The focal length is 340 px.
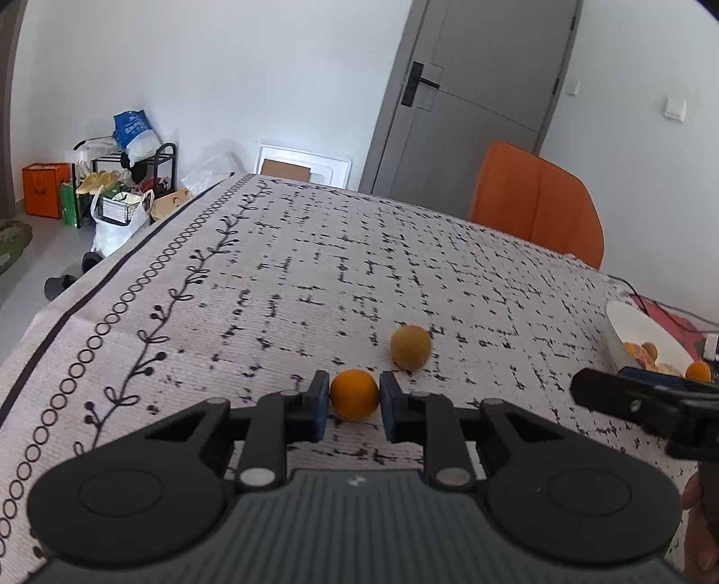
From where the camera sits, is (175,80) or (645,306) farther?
(175,80)

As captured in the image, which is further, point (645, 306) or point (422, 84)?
point (422, 84)

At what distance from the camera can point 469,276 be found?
0.326m

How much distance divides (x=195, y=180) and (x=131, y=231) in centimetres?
38.3

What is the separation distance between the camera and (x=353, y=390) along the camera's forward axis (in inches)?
5.24

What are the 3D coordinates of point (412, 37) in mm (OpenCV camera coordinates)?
(263, -1239, 1199)

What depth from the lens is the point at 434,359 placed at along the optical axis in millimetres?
217

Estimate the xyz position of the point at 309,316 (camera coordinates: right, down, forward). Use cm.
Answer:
(-3.1, 1.1, 21.4)

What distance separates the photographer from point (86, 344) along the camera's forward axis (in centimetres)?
14.2

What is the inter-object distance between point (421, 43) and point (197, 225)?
5.080 feet

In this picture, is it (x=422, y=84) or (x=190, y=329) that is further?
(x=422, y=84)

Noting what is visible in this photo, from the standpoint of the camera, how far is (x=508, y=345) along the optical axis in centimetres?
25.0

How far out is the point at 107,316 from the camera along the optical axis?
0.163 meters

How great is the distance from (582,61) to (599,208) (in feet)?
2.820

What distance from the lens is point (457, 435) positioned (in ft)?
0.249

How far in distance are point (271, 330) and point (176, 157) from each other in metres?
1.773

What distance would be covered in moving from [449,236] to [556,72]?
5.568 feet

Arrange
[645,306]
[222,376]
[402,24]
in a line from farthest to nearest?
1. [402,24]
2. [645,306]
3. [222,376]

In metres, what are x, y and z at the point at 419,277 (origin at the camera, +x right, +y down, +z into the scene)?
(0.056, -0.021, 0.298)

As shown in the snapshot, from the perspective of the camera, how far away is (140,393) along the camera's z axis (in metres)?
0.135

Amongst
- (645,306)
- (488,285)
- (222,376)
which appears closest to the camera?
(222,376)

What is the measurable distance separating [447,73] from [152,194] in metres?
1.509

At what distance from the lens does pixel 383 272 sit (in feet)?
0.944
